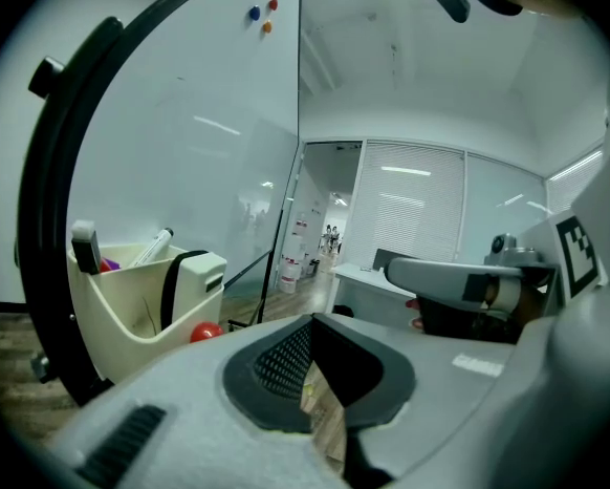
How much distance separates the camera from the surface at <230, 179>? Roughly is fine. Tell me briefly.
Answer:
It's 0.3 m away.
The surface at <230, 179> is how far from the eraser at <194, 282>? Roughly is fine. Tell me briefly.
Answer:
Around 0.3 m.
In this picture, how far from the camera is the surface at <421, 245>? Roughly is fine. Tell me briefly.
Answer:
It's 1.5 m away.
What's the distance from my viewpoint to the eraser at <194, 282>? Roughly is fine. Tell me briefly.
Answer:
About 0.1 m.
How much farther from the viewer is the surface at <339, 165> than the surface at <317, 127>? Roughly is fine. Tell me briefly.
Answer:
Close to 0.7 m.
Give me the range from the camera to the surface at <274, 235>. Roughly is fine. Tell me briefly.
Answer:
I'd say 1.1 m.
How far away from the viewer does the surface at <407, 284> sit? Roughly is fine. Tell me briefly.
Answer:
Maybe 0.1 m.
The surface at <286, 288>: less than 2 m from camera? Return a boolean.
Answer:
False
